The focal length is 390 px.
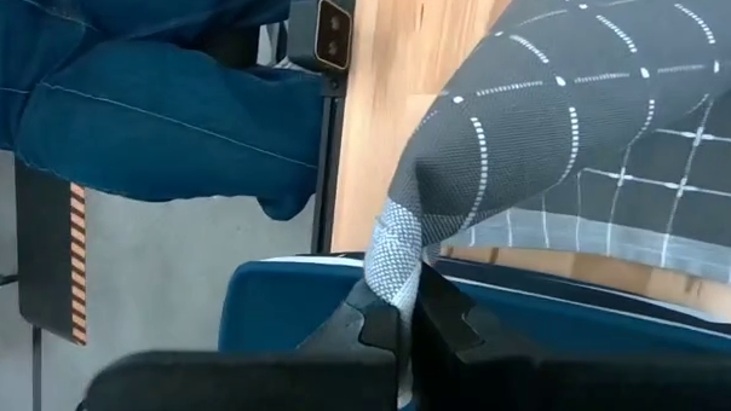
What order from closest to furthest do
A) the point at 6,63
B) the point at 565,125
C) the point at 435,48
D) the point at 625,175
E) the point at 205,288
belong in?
the point at 565,125
the point at 625,175
the point at 435,48
the point at 6,63
the point at 205,288

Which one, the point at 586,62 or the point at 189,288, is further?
the point at 189,288

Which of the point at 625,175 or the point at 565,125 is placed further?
the point at 625,175

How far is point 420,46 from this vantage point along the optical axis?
0.962 ft

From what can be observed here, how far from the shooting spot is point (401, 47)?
11.79 inches

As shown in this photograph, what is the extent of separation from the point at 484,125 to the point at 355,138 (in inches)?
9.14

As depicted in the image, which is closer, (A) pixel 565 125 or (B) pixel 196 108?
(A) pixel 565 125

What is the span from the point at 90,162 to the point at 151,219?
101.3 cm

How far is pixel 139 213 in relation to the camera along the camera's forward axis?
4.707 ft

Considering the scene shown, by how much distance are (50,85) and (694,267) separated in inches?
25.89

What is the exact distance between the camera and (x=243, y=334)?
0.678 feet

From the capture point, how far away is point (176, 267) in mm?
1379

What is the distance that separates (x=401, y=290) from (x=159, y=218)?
59.57 inches

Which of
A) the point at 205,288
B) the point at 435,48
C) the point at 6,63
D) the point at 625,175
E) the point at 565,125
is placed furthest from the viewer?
the point at 205,288

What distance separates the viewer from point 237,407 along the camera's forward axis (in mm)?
35

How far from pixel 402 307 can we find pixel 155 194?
525 millimetres

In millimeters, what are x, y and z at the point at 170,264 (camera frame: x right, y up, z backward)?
(-699, -210, -1390)

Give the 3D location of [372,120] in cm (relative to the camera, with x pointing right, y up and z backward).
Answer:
(0.5, 6.8, -31.5)

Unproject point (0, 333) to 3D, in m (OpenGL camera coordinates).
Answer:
(-1.826, -0.639, -1.926)

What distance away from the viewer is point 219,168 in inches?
19.36

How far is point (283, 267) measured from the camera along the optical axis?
19.6 centimetres

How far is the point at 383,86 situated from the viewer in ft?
1.011

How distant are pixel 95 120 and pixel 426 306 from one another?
0.548 m
